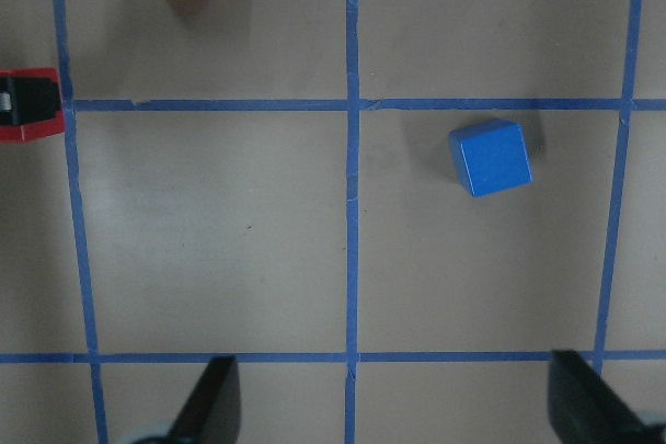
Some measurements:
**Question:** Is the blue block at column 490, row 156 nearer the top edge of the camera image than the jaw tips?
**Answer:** yes

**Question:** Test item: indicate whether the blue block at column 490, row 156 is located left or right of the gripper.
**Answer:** right

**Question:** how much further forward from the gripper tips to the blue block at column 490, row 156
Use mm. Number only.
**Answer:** 245

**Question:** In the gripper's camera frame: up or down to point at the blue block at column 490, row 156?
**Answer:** up

